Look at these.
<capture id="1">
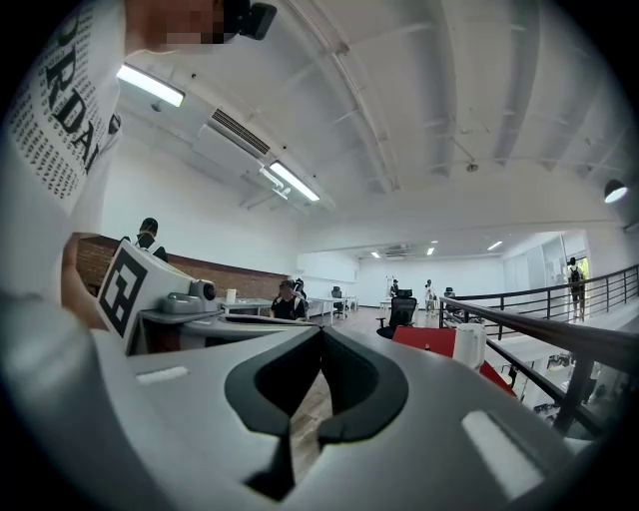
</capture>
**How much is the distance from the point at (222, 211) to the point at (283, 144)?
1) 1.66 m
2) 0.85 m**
1)

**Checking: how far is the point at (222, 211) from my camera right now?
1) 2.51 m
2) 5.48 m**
1)

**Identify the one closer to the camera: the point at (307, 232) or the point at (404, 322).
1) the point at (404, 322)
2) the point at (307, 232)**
1)

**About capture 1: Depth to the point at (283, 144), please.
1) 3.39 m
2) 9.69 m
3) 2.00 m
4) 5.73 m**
3)

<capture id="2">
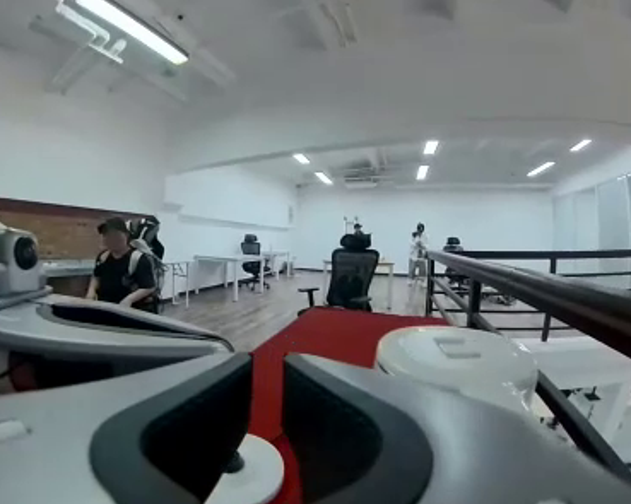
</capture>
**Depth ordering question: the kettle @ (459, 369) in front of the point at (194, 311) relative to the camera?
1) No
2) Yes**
2)

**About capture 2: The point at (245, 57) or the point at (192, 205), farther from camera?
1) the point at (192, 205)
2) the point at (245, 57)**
1)

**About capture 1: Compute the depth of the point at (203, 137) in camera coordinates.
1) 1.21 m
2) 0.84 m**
1)

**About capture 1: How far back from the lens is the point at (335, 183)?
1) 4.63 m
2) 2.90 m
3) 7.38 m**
2)

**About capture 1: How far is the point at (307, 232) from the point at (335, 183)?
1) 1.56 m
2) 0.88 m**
1)

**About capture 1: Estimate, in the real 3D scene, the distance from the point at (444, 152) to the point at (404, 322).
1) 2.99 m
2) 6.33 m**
1)

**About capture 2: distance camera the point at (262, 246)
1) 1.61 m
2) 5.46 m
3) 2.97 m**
2)

